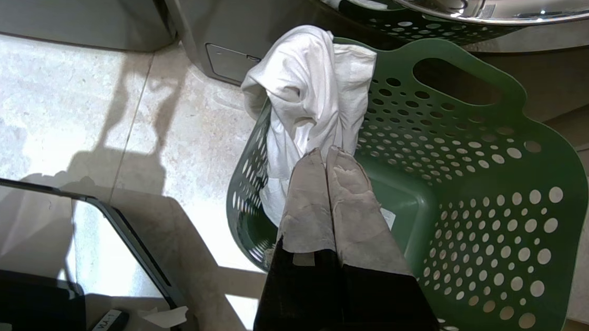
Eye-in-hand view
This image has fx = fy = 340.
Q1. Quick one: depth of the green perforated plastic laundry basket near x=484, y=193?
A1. about 525 mm

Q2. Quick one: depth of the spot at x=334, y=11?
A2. about 406 mm

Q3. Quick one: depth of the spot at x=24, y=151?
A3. about 626 mm

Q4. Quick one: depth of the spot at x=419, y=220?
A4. about 659 mm

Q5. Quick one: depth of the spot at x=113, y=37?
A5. about 639 mm

